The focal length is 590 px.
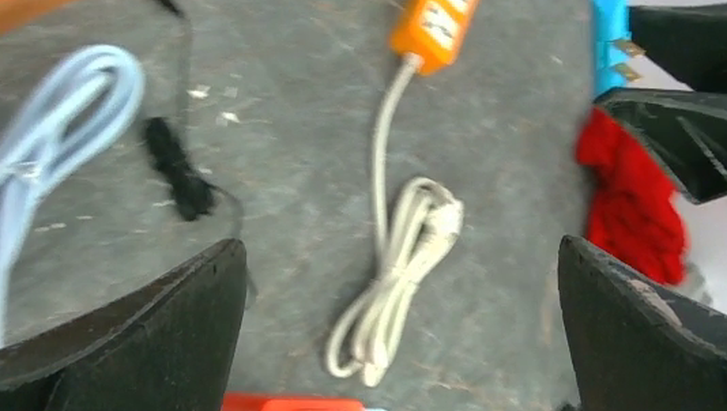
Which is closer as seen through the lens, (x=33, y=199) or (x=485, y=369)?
(x=33, y=199)

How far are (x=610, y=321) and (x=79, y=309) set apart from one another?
0.959 ft

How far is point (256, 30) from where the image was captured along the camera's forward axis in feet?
1.380

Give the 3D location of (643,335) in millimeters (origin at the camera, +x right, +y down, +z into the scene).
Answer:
(44, 21, 91)

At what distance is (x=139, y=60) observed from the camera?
1.196ft

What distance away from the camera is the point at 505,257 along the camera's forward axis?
546 millimetres

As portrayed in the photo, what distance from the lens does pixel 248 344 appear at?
1.235ft

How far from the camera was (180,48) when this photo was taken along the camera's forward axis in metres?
0.383

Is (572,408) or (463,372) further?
(572,408)

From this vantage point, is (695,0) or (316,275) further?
(695,0)

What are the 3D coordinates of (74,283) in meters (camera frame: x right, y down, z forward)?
(-0.152, 0.041, 0.323)

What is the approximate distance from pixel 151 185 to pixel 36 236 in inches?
2.59

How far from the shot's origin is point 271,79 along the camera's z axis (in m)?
0.421

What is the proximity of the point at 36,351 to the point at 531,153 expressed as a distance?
56.9cm

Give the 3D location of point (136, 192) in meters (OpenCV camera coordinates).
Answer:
(-0.131, -0.008, 0.351)

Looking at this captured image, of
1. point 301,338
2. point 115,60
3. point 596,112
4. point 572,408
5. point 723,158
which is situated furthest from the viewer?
point 596,112

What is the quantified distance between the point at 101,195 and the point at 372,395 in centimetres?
22.5

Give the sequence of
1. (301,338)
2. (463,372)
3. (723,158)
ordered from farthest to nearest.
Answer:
(463,372)
(301,338)
(723,158)

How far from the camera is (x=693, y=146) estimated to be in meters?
0.278

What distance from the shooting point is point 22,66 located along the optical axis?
0.325 meters

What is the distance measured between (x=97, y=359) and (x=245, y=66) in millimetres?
352

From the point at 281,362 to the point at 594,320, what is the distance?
300 millimetres

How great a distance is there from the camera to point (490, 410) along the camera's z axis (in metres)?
0.497
